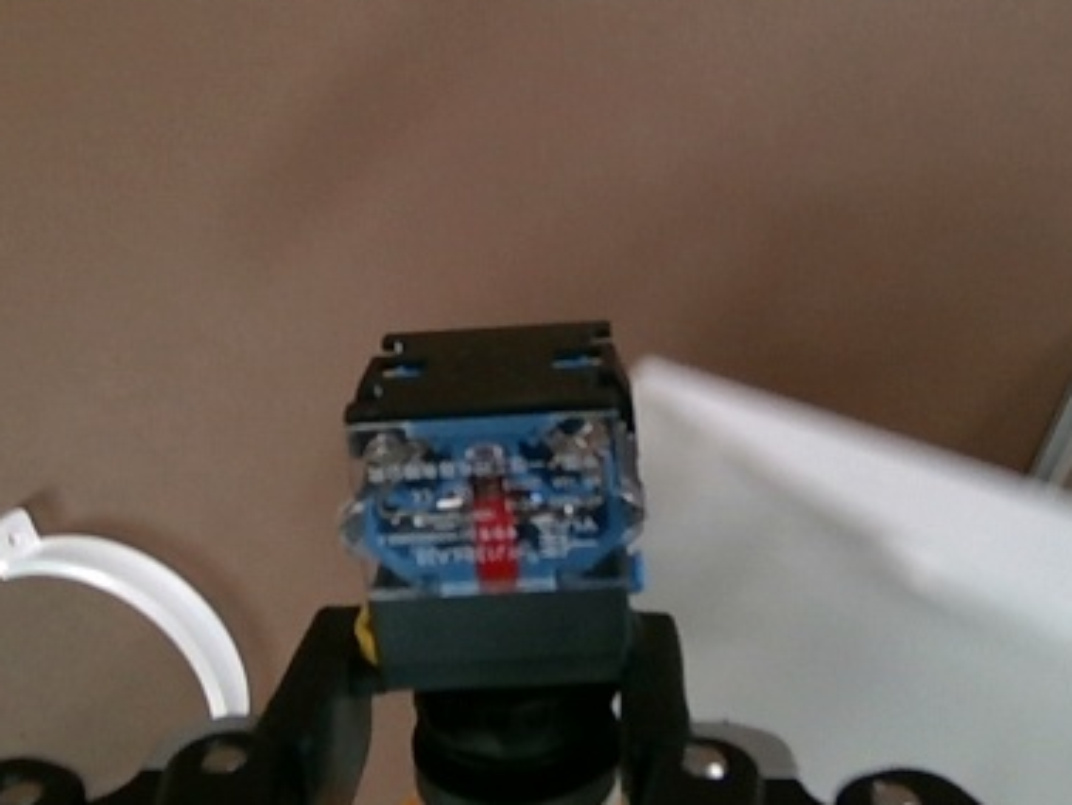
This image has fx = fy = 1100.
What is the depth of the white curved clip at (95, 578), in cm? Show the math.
Real size ≈ 14.0 cm
Edge pixels: (1, 518), (244, 675)
Size in the image = √((244 − 1)² + (675 − 518)²) = 289 px
Depth = focal length × real size ÷ size in the image = 1100 × 14.0 ÷ 289 = 53.3 cm
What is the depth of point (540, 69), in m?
0.430
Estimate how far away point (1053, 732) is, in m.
0.192
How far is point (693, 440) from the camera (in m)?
0.208
